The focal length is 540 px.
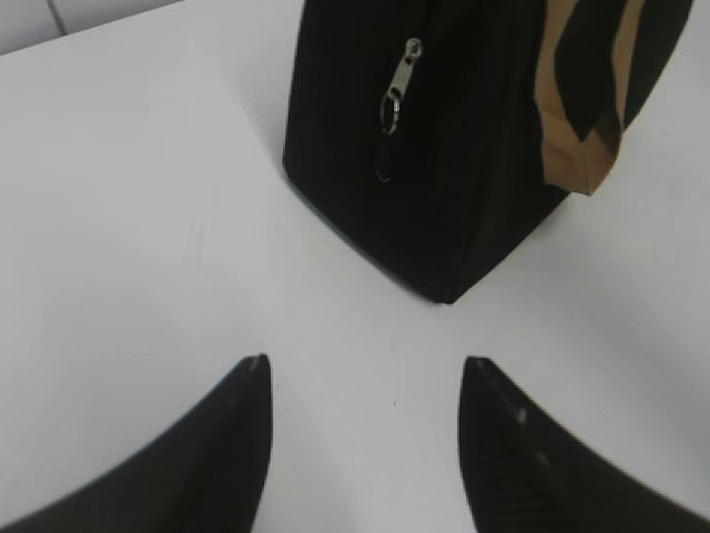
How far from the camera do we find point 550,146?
0.949 feet

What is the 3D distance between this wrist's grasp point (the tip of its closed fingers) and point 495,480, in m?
0.033

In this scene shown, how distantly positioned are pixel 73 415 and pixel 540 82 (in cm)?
30.3

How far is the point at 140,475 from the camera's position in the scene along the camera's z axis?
0.242 ft

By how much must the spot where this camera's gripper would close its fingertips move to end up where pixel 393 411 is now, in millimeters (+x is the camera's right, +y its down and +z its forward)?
(19, 59, 197)

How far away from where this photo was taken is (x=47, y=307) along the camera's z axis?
13.56 inches

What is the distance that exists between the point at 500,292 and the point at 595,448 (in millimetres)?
104

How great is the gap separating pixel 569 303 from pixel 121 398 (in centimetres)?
28.1

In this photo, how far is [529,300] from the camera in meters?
0.356

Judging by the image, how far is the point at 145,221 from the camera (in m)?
0.379

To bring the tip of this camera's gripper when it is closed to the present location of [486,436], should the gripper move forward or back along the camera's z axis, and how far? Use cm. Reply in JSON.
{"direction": "back", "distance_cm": 2.2}

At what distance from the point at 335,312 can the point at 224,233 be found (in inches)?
3.81

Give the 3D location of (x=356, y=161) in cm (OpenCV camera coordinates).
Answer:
(0.1, -5.2, 32.4)

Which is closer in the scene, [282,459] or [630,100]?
[282,459]

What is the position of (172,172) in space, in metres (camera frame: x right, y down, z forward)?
(-0.134, -0.055, 0.402)

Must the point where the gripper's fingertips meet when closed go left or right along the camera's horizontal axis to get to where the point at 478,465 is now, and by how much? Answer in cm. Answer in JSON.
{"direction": "right", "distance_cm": 2.1}

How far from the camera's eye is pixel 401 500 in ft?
0.958

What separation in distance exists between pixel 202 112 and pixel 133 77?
71 millimetres

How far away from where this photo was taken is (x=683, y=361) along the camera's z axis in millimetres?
337

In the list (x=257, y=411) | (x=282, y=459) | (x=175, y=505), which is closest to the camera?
(x=175, y=505)

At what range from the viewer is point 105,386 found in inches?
12.58

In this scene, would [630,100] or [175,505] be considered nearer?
[175,505]

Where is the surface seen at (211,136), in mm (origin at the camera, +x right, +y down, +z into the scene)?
(-111, -86, 421)

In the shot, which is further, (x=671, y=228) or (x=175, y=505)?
(x=671, y=228)

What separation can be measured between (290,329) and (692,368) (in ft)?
0.811

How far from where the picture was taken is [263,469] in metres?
0.112

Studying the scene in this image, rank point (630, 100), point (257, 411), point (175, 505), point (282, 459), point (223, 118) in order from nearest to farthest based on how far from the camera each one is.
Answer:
point (175, 505) → point (257, 411) → point (282, 459) → point (630, 100) → point (223, 118)
